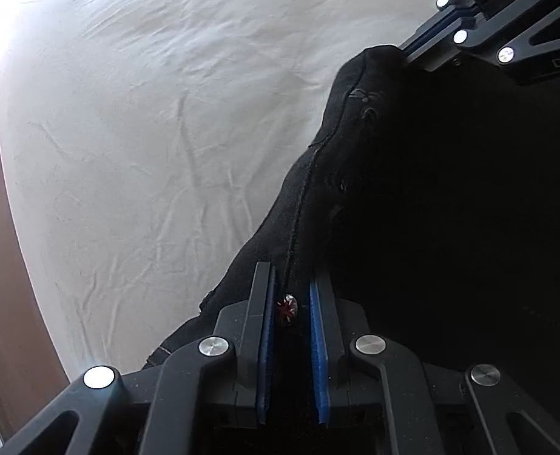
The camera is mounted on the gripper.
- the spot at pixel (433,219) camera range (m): 0.170
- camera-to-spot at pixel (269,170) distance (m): 0.266
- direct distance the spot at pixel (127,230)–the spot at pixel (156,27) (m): 0.275
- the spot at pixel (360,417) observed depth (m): 0.068
